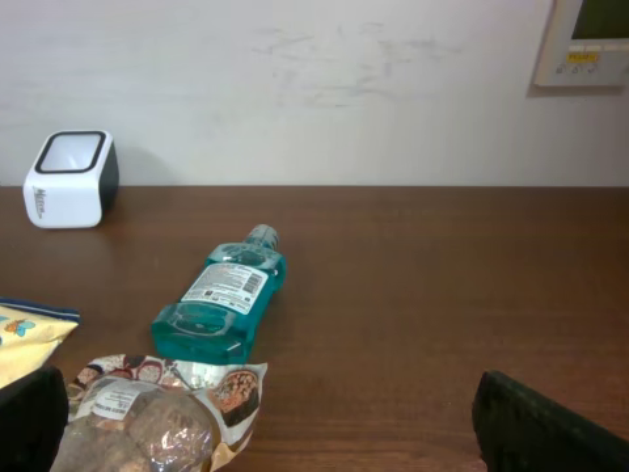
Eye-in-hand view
[request] Looking at this photo, what's the depth of pixel 540,49? Answer in meters.
[reply] 0.571
[request] Tell which is farther away: pixel 220,449 or pixel 45,417.
[reply] pixel 220,449
[request] How much distance separates the camera from pixel 100,148? Answer in meters.
[reply] 0.512
[request] Has pixel 100,429 got more than 0.15 m of space between it and the camera?
[reply] Yes.
[request] Pixel 378,247 is how far from the camera? Answer in meters.
[reply] 0.490
[request] What's the camera's distance to pixel 349,355? Answer in meters.
[reply] 0.341
[request] dist pixel 45,417 to pixel 100,429? Answer in meters.
[reply] 0.183
